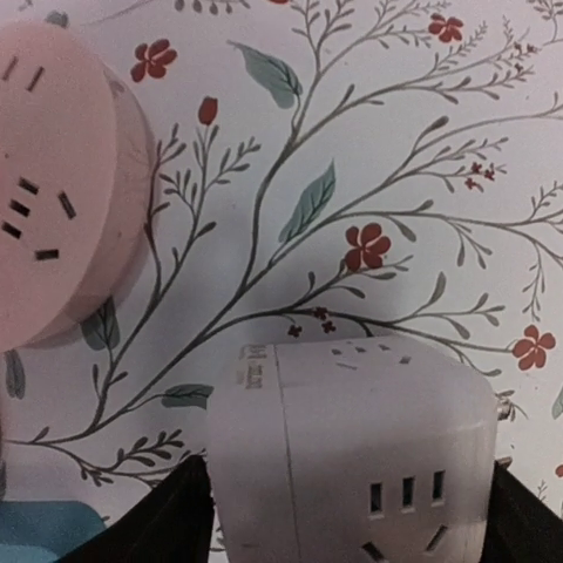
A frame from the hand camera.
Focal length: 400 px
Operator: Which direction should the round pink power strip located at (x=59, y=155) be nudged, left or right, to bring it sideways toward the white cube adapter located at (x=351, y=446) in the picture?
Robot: Right.
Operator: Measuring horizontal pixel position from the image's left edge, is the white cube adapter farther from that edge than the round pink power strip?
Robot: Yes.
